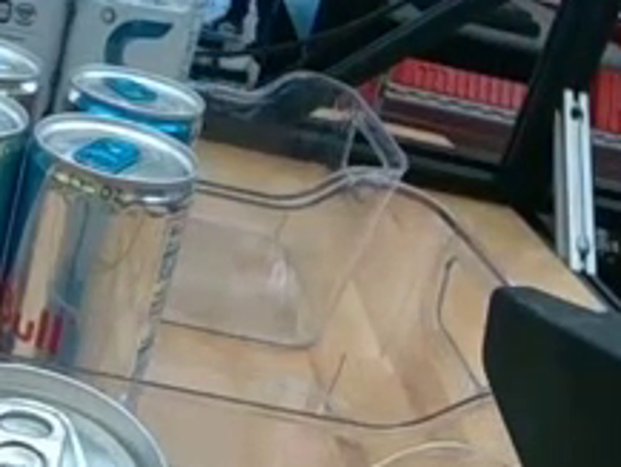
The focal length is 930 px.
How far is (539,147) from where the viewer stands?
0.779m

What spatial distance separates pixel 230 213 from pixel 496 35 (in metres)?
0.424

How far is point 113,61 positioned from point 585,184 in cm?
44.6

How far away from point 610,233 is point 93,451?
65.6 cm

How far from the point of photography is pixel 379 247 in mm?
589

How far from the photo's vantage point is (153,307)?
0.294 meters

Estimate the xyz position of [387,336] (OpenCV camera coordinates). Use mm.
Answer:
(37, 53, 511)

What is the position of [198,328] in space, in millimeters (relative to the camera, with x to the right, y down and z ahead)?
(-56, 46, 458)

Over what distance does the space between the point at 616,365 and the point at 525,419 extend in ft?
0.072

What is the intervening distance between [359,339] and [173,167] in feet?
0.767

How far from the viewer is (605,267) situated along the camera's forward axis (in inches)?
30.83

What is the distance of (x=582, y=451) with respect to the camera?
0.331ft

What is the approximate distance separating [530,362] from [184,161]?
0.195 m

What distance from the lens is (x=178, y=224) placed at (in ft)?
0.935

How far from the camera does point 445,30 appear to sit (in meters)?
0.750

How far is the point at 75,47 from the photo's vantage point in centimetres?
39.9

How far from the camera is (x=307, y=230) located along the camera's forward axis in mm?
598

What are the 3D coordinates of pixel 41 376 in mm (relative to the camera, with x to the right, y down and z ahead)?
(-55, 30, 186)
